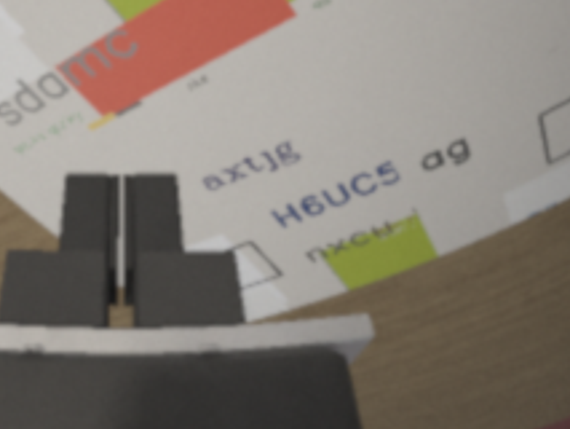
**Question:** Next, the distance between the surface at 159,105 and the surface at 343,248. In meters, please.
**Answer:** Close to 0.136 meters.

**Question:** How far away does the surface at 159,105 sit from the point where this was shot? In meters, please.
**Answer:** It's about 0.214 meters away.

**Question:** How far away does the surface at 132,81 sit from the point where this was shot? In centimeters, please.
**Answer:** 20.4 centimeters or so.

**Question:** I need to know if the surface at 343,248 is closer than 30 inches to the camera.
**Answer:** Yes

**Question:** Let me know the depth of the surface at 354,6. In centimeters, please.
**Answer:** 18.8 centimeters from the camera.

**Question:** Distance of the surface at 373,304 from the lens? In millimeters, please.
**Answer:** It's roughly 1927 millimeters from the lens.

